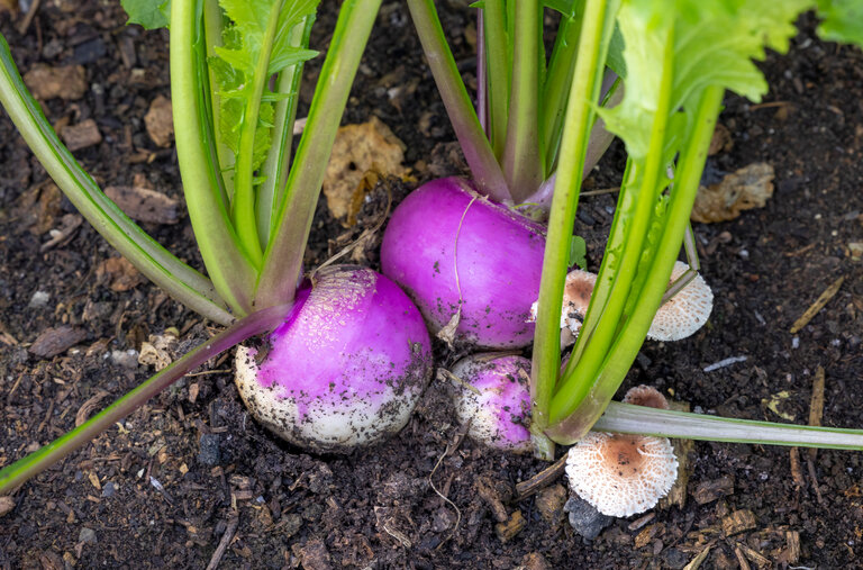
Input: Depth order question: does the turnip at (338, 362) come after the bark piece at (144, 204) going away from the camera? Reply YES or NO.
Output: NO
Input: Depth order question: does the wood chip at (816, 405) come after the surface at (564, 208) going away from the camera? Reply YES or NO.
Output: YES
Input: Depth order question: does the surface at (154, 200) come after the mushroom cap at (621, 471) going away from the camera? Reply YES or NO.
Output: YES
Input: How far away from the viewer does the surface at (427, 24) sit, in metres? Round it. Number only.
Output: 0.38
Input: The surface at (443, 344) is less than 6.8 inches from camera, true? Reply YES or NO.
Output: NO
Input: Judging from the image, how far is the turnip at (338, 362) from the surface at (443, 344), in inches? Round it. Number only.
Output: 2
